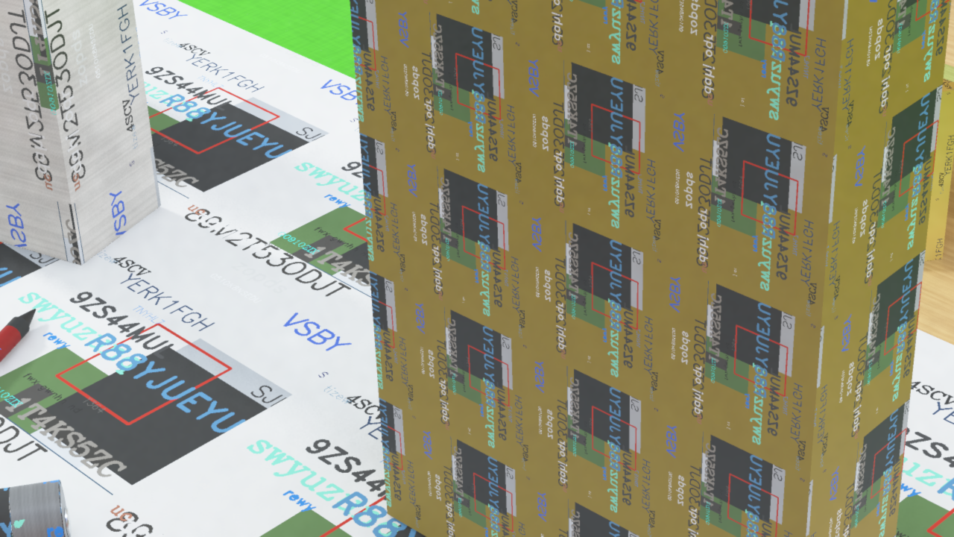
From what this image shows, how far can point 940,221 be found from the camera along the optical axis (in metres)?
2.05

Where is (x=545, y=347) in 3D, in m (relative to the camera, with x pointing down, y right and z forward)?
(0.027, 0.023, 0.656)

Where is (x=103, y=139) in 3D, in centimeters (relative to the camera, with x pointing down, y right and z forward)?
(-6.1, -17.7, 92.6)

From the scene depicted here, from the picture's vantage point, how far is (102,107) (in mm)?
920

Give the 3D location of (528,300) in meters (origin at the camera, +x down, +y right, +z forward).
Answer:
(0.011, 0.017, 0.652)

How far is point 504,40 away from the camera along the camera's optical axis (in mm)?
607

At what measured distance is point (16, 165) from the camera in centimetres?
92.2

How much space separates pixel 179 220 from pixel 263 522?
245 mm

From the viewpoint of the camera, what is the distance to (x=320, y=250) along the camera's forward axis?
3.082ft

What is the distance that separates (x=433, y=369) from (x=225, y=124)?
0.39 metres

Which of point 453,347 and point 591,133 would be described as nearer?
point 591,133

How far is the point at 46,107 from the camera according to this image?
2.926 feet

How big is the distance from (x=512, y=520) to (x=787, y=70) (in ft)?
0.79

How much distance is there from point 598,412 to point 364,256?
0.30 metres

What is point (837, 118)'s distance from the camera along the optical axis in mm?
530

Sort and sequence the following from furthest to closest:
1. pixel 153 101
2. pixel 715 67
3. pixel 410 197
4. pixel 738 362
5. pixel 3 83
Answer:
pixel 153 101 → pixel 3 83 → pixel 410 197 → pixel 738 362 → pixel 715 67

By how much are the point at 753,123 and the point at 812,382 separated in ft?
0.27

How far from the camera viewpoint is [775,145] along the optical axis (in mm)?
548

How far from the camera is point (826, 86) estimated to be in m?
0.53

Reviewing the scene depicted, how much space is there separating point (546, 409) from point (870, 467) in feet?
0.37

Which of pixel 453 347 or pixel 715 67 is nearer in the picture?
pixel 715 67

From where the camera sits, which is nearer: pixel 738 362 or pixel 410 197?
pixel 738 362

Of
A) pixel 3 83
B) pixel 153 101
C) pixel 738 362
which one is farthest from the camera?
pixel 153 101
